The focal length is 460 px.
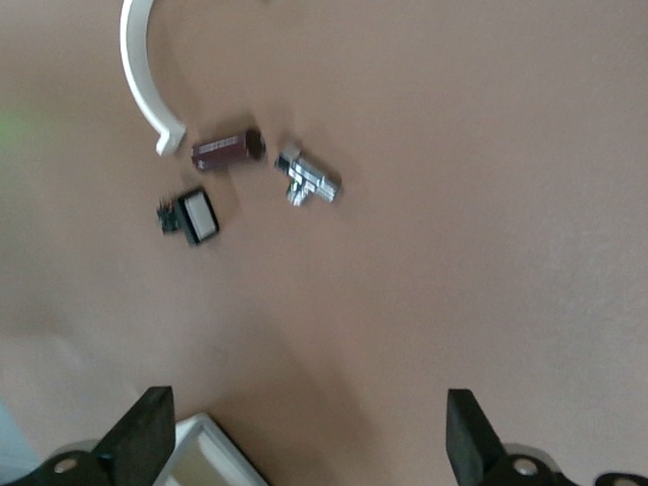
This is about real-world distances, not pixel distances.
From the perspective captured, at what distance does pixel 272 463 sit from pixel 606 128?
537 mm

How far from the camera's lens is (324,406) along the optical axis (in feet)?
1.71

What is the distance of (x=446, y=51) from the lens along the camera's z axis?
0.32m

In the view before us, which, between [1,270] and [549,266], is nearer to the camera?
[549,266]

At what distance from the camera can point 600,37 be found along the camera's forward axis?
0.29 m

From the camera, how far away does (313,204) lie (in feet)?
1.37

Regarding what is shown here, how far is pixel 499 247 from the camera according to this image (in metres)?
0.37

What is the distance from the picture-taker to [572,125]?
313 millimetres

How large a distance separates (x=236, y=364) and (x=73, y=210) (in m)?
0.26

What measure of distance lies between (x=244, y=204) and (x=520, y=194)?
0.811 ft

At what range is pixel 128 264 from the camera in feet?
1.78

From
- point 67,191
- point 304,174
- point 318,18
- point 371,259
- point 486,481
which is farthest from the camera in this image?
point 67,191

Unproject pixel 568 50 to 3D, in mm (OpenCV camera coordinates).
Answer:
(161, -127, 297)

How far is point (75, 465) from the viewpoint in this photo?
107 millimetres

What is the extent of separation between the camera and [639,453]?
0.40m

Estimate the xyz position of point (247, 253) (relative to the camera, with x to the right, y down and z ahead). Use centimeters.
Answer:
(-7.7, 1.1, 46.9)

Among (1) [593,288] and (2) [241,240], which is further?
(2) [241,240]

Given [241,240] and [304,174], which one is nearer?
[304,174]

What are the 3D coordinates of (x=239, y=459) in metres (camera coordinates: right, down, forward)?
(-0.110, 0.282, 0.606)

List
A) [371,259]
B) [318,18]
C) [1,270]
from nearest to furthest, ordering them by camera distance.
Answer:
[318,18] → [371,259] → [1,270]

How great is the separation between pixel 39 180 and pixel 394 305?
1.402ft

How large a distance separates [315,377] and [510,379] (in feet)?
0.66

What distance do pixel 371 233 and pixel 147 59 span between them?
10.05 inches
